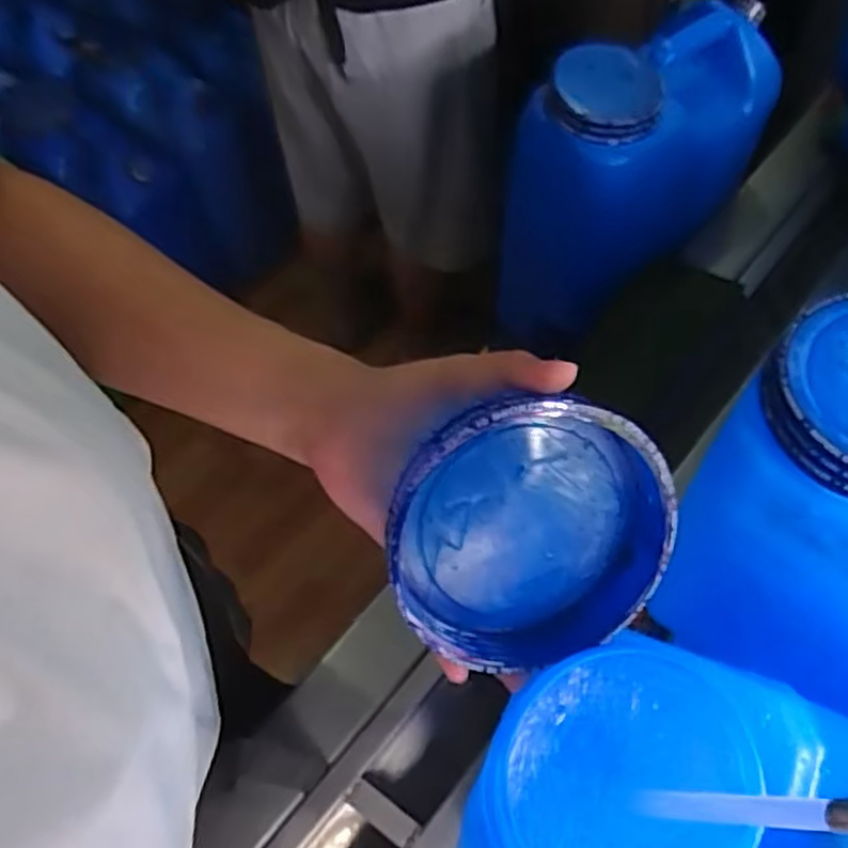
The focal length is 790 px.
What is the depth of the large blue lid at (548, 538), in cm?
33.9
